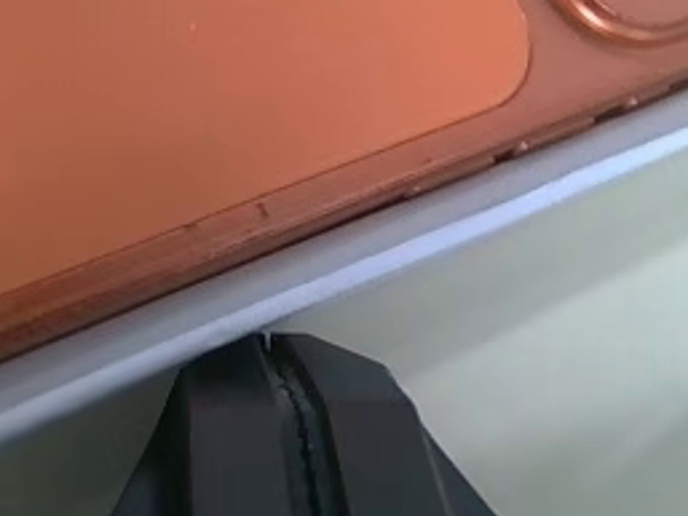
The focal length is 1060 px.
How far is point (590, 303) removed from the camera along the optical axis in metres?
0.132

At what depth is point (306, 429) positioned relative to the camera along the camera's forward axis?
76mm

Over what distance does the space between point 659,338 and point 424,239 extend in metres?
0.051

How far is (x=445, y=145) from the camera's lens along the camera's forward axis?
0.318 feet

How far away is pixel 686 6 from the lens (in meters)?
0.115

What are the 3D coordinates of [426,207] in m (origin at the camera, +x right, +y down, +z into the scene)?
(0.007, -0.005, 0.097)

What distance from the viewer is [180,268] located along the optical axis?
8.1cm

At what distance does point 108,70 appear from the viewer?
84 millimetres

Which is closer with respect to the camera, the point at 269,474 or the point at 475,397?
the point at 269,474

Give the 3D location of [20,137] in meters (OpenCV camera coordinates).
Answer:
(-0.025, -0.009, 0.078)

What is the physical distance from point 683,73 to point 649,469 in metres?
0.045

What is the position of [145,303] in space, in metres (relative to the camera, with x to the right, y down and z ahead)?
(-0.016, 0.004, 0.083)

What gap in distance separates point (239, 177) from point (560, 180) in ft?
0.119

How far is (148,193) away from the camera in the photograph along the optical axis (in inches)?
3.22

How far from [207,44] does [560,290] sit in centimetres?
5.9

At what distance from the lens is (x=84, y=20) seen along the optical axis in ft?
0.278

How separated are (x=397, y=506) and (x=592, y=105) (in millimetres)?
55

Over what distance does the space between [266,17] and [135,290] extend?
0.028m

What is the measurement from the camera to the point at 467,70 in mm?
101
